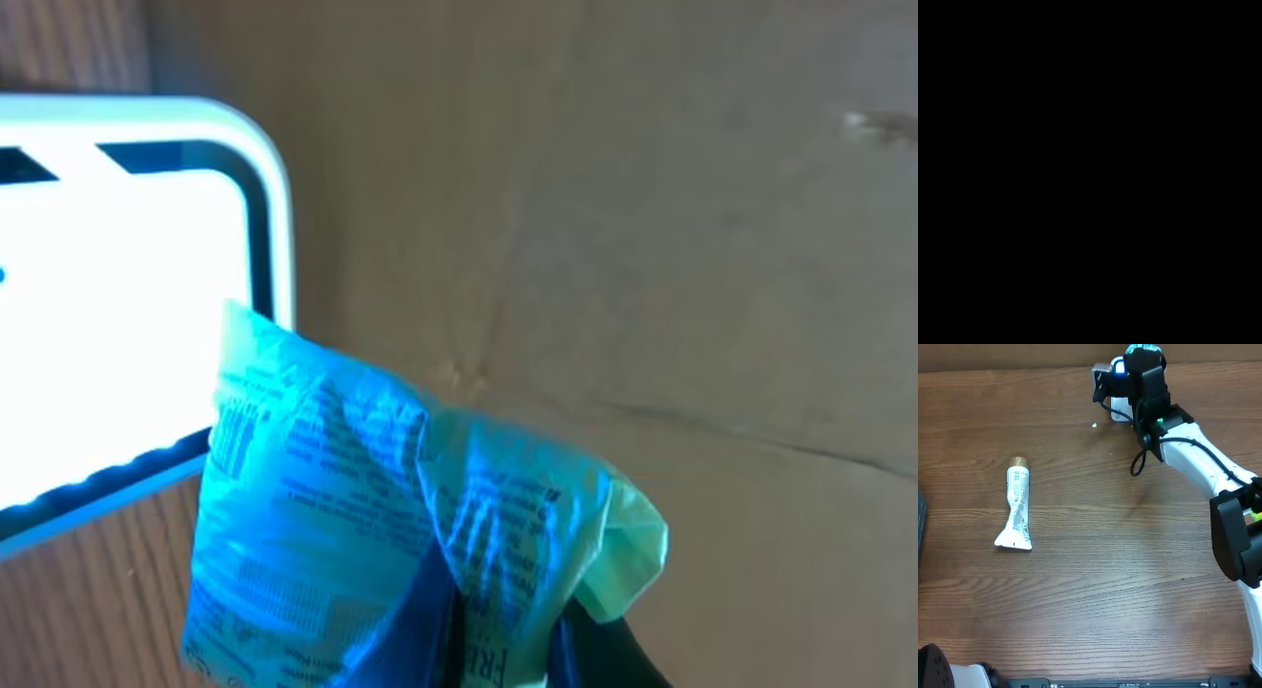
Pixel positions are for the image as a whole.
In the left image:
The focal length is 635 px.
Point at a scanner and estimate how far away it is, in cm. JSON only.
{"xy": [65, 319], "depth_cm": 11.8}
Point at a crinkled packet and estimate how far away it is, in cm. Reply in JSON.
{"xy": [377, 495], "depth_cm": 9.2}
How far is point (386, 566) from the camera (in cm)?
9.2
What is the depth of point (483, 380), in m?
0.230
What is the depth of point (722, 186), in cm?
18.4
